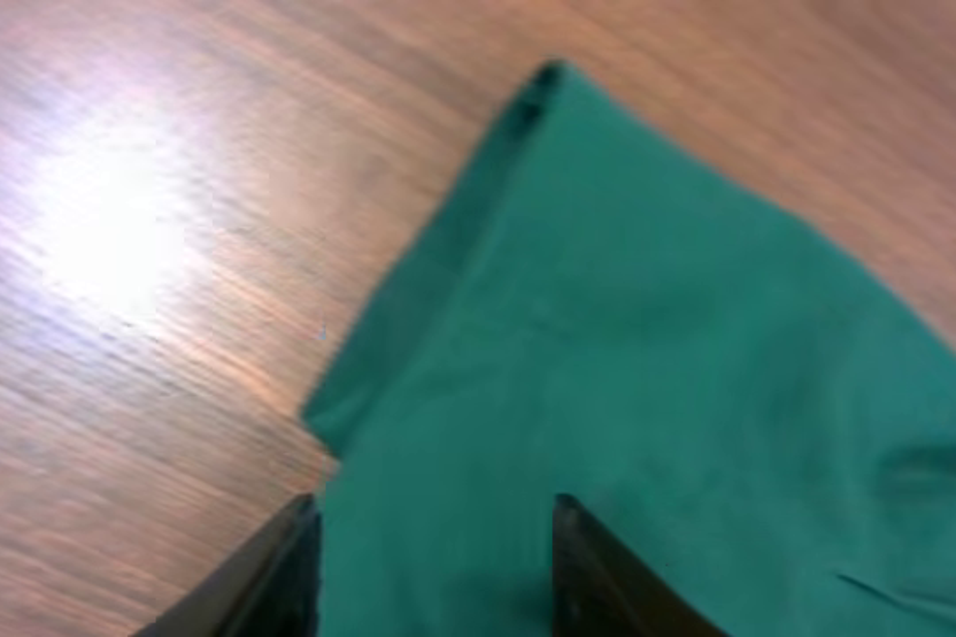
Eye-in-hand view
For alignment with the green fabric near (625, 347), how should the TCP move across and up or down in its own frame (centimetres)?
Go 6.9 centimetres right and 3.0 centimetres down.
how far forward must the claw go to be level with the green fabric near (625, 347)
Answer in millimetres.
The green fabric near (625, 347) is 115 millimetres ahead.
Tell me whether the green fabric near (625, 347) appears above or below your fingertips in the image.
The green fabric near (625, 347) appears above the fingertips in the image.
